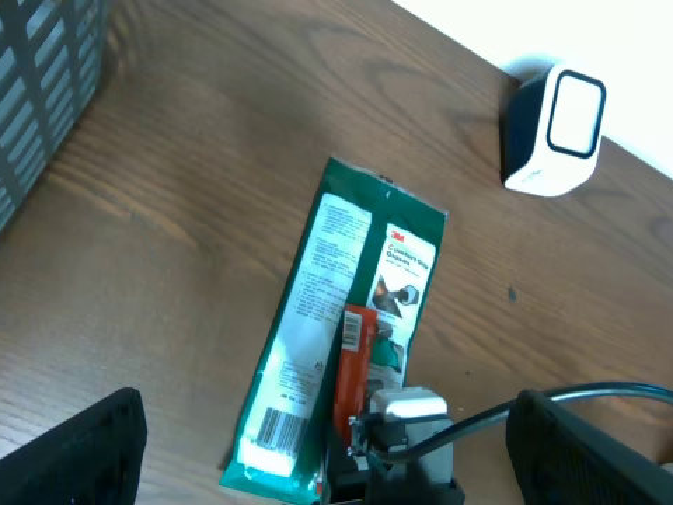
### What's the distance from my viewpoint to pixel (359, 310)?
(1) 2.585 meters
(2) 1.396 meters
(3) 0.754 meters
(4) 0.407 meters
4

### Camera distance of pixel (230, 292)?
(1) 0.382 meters
(2) 0.832 meters
(3) 0.176 meters
1

### Determine whether pixel (87, 225) is positioned at a distance of less than 0.22 meters from the camera.
(1) No
(2) Yes
1

### Tell me the distance from the camera to pixel (488, 100).
(1) 0.310 meters
(2) 0.543 meters
2

